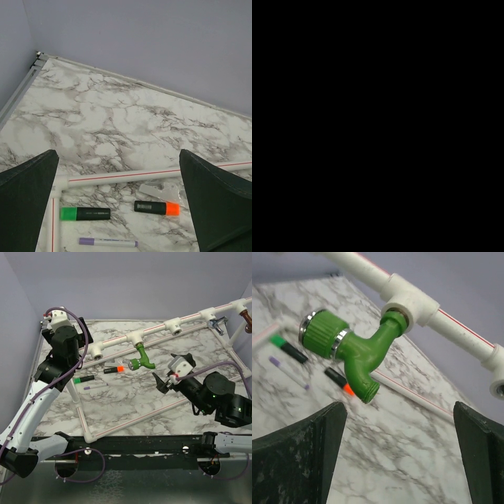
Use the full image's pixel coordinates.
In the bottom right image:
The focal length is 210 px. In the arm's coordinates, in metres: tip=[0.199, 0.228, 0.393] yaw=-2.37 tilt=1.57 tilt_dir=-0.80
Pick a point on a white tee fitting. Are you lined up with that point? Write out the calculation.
White tee fitting: at (410, 304)
Going straight down, the gripper lands at: (322, 499)
Offset right in the picture ≈ 0.003 m
Offset up in the picture ≈ 0.113 m
Picture right, in the arm's axes = (cos(yaw), sin(yaw)) = (cos(-2.37), sin(-2.37)) = (-0.717, -0.697)
Picture up, in the arm's axes = (-sin(yaw), cos(yaw)) = (0.697, -0.717)
Move = offset right × picture right + offset up × picture up = 0.003 × (-0.717, -0.697) + 0.113 × (0.697, -0.717) = (0.077, -0.083) m
Target = tip + move = (0.199, 0.228) + (0.077, -0.083) = (0.276, 0.145) m
Distance to move = √(0.077² + (-0.083)²) = 0.113 m
Lined up (within 0.02 m)? 0.113 ≥ 0.02, so no
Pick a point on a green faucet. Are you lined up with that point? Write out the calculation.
Green faucet: at (355, 349)
Going straight down, the gripper lands at: (322, 499)
Offset right in the picture ≈ -0.038 m, ignoring height (the point only appears right of the landing spot because of the viewpoint)
Offset up in the picture ≈ 0.045 m
Picture right, in the arm's axes = (cos(yaw), sin(yaw)) = (cos(-2.37), sin(-2.37)) = (-0.717, -0.697)
Picture up, in the arm's axes = (-sin(yaw), cos(yaw)) = (0.697, -0.717)
Move = offset right × picture right + offset up × picture up = -0.038 × (-0.717, -0.697) + 0.045 × (0.697, -0.717) = (0.059, -0.006) m
Target = tip + move = (0.199, 0.228) + (0.059, -0.006) = (0.258, 0.222) m
Distance to move = √(0.059² + (-0.006)²) = 0.059 m
Lined up (within 0.02 m)? 0.059 ≥ 0.02, so no
